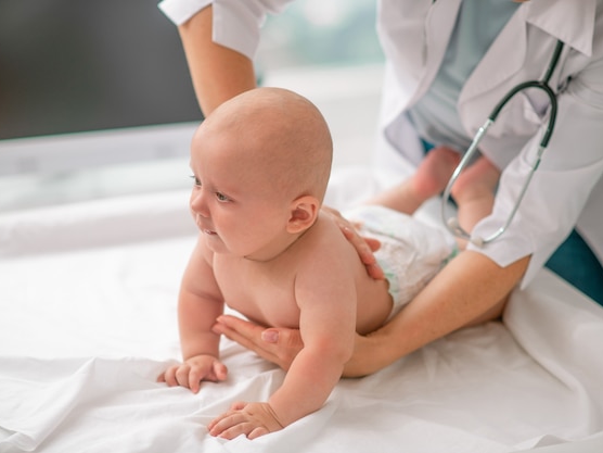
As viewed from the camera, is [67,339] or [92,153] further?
[92,153]

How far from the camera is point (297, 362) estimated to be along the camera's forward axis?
1074 millimetres

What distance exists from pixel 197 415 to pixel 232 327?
0.57 ft

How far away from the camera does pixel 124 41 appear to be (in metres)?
1.99

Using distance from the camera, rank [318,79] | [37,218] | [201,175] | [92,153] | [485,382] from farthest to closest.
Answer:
1. [318,79]
2. [92,153]
3. [37,218]
4. [485,382]
5. [201,175]

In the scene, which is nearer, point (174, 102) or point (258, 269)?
point (258, 269)

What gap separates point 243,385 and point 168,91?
116 centimetres

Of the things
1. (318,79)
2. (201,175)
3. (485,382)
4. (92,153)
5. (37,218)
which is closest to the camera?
(201,175)

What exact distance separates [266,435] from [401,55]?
0.85m

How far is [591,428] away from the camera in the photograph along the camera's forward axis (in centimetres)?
110

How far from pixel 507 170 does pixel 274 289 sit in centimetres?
55

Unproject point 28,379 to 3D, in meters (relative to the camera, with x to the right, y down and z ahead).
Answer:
(-0.43, 0.24, 1.16)

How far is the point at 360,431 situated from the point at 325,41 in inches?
94.8

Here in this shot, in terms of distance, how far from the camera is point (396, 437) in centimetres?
107

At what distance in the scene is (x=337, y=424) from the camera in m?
1.09

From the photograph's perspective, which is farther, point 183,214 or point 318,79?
point 318,79

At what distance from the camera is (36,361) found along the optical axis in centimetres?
118

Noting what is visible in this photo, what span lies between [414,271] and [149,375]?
19.9 inches

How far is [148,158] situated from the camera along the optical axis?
2.16 meters

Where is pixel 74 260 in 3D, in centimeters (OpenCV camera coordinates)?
(-52, 8, 166)

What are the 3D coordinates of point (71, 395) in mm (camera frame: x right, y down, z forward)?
(-334, 245, 1058)

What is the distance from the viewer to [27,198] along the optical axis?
2159 millimetres

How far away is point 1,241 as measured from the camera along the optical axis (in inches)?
66.3
